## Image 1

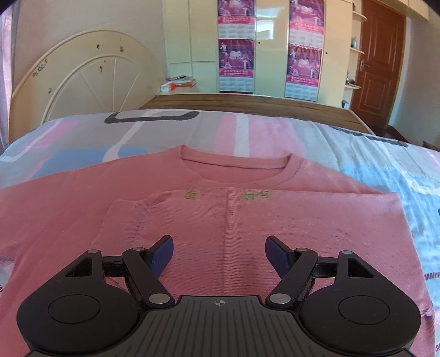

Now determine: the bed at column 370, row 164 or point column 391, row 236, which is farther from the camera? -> The bed at column 370, row 164.
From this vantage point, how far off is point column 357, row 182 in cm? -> 26.1 cm.
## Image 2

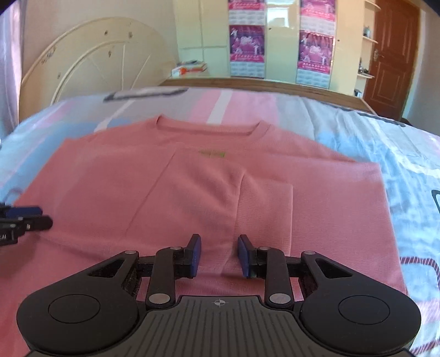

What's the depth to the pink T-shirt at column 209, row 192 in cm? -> 21.7 cm.
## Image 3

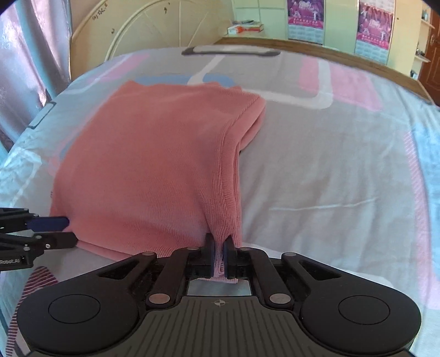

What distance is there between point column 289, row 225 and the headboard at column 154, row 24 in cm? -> 125.8 cm.
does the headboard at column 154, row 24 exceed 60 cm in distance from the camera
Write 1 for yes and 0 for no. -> 1
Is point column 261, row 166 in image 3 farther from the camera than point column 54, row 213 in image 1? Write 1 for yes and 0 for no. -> 0
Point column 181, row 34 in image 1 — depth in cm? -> 173.5 cm.
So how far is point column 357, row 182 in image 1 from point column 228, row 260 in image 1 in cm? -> 22.5 cm.
